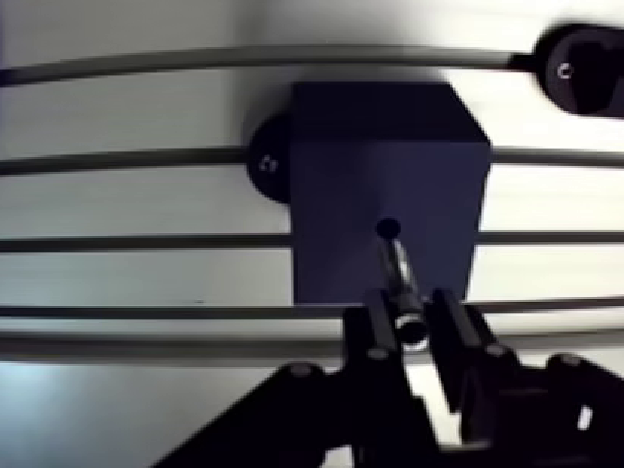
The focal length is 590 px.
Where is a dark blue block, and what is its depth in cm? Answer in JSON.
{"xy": [389, 153], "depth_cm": 20.7}
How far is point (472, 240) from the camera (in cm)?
22.8
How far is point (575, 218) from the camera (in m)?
0.304
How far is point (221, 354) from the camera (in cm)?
35.2
